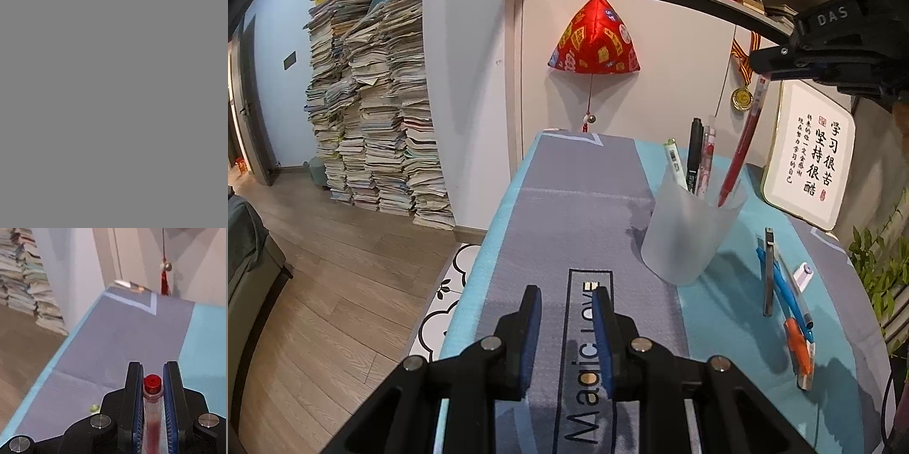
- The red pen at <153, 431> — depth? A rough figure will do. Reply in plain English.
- The scene depth at the red pen at <153, 431> is 123 mm.
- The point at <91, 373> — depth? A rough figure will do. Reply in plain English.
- The scene depth at the point at <91, 373> is 374 mm.
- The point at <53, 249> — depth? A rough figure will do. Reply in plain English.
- The scene depth at the point at <53, 249> is 726 mm.
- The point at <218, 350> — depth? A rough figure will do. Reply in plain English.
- The scene depth at the point at <218, 350> is 358 mm.
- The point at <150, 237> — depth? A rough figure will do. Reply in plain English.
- The scene depth at the point at <150, 237> is 611 mm.
